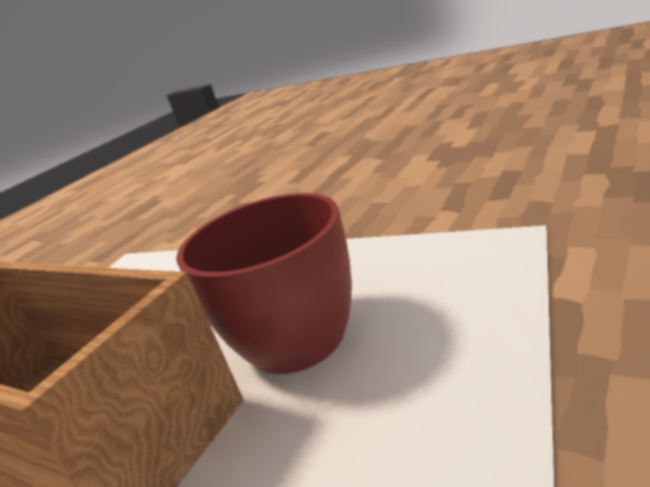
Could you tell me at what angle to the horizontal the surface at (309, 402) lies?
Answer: 0 deg
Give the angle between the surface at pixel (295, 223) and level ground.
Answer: 88 deg
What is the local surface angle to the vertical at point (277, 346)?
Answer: 14 deg
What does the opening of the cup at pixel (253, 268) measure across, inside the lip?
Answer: 86mm
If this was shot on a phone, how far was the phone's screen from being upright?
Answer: 26 deg
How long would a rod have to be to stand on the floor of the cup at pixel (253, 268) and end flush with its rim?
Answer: 76mm
